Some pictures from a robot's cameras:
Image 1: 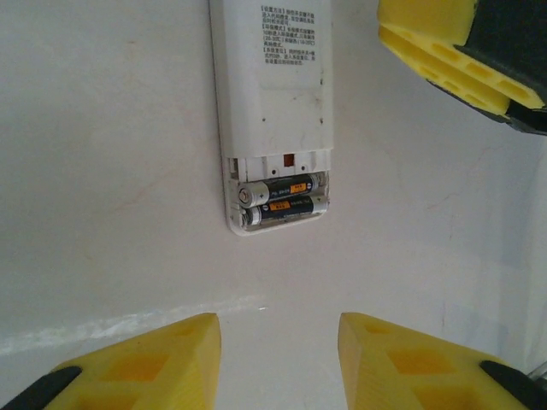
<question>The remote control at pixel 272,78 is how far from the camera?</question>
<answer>135 millimetres, roughly.</answer>
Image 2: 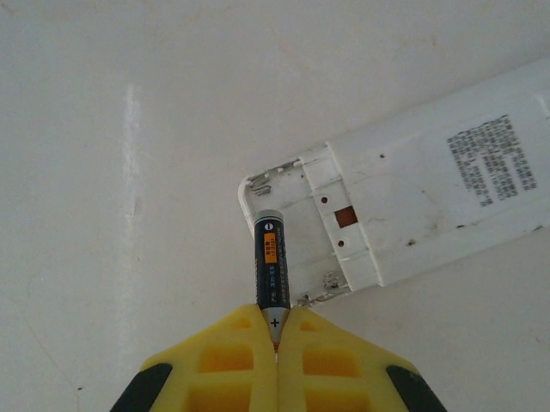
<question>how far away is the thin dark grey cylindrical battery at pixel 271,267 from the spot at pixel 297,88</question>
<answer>Approximately 69 millimetres.</answer>
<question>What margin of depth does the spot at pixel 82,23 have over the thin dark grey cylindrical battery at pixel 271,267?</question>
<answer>36 millimetres.</answer>
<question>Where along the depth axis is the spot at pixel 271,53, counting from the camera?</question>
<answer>Roughly 127 millimetres from the viewpoint.</answer>
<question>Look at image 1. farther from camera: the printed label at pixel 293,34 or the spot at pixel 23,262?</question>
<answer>the printed label at pixel 293,34</answer>
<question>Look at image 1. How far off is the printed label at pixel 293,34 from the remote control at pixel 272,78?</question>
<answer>Roughly 21 millimetres in a straight line.</answer>
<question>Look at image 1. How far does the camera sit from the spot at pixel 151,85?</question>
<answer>The spot at pixel 151,85 sits about 127 millimetres away.</answer>
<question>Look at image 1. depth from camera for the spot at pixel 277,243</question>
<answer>It's roughly 172 millimetres from the lens.</answer>
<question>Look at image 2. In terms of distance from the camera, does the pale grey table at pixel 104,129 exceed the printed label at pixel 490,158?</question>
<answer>yes</answer>
